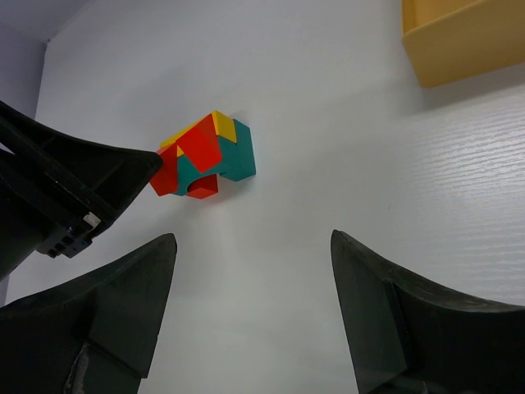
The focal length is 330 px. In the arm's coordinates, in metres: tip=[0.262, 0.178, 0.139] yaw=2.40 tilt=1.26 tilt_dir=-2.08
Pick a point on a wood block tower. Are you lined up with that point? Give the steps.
Wood block tower: at (205, 156)
Spot straight below the gripper: (349, 263)
Offset right in the image ≈ -0.090 m
Offset up in the image ≈ 0.087 m
Image right, in the arm's axes = (cos(yaw), sin(yaw)) = (cos(2.40), sin(2.40)) = (-0.737, 0.675)
Image up, in the arm's axes = (-sin(yaw), cos(yaw)) = (-0.675, -0.737)
Move = offset right * image right + offset up * image up = -0.090 * (-0.737, 0.675) + 0.087 * (-0.675, -0.737) = (0.008, -0.125) m
Target = tip + move = (0.262, 0.178) + (0.008, -0.125) = (0.270, 0.053) m
Distance to move = sqrt(0.008^2 + (-0.125)^2) = 0.125 m
Lined up (within 0.02 m)? 0.125 >= 0.02, so no
